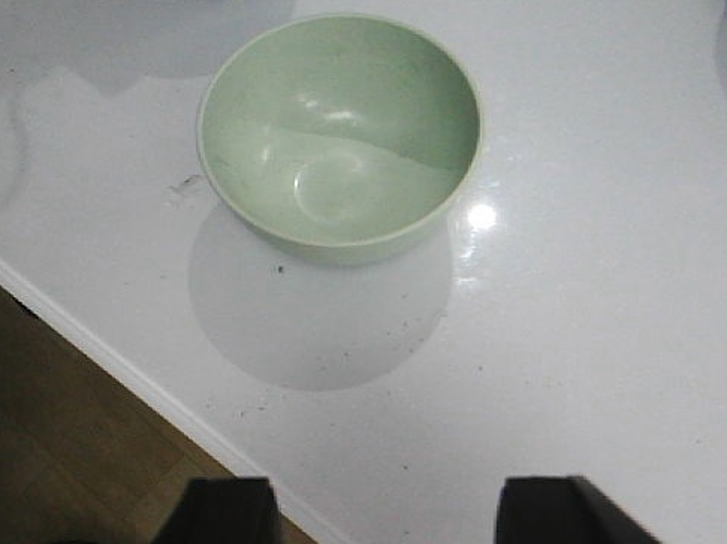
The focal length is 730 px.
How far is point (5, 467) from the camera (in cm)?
114.7
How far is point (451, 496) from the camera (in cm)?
33.7
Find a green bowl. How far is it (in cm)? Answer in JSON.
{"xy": [340, 127], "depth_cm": 39.5}
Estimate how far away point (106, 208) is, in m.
0.397
